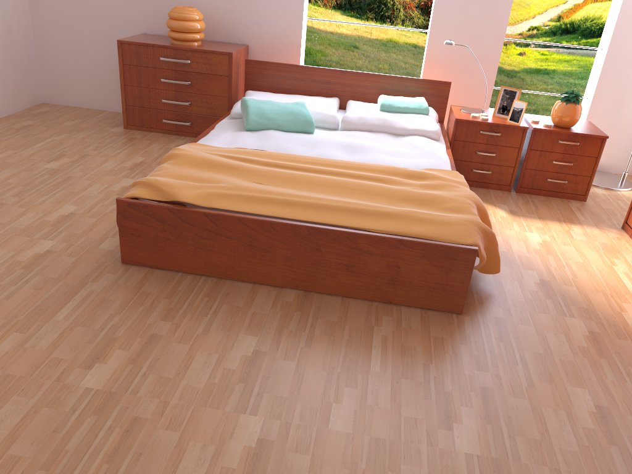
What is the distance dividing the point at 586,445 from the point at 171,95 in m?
3.29

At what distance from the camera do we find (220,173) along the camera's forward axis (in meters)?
2.46

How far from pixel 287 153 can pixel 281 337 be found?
1087 millimetres

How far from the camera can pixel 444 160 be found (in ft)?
9.68

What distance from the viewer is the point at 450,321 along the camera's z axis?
213cm

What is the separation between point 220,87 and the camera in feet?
12.4

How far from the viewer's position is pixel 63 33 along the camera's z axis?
13.7 ft

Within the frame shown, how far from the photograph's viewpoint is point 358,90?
3796mm

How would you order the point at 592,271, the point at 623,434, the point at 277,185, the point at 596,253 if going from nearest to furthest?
the point at 623,434 < the point at 277,185 < the point at 592,271 < the point at 596,253

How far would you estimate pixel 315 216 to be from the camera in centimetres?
216

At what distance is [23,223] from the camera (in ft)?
8.41

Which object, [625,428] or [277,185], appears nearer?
[625,428]

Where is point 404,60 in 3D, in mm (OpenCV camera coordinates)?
(953, -1903, 5889)

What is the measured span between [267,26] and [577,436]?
10.9 ft

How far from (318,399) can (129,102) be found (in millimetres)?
2974

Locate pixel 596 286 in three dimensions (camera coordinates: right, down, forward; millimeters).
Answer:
(1274, 223, 2487)

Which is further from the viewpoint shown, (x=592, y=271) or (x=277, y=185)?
(x=592, y=271)

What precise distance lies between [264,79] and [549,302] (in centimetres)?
247

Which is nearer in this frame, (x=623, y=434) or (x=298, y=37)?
(x=623, y=434)

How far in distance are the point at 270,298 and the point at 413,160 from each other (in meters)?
1.21

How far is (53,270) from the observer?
2.22 meters

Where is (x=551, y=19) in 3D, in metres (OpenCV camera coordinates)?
(2.30, -2.13, 5.36)

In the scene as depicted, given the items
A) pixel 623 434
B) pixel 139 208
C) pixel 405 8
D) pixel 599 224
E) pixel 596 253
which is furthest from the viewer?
pixel 405 8
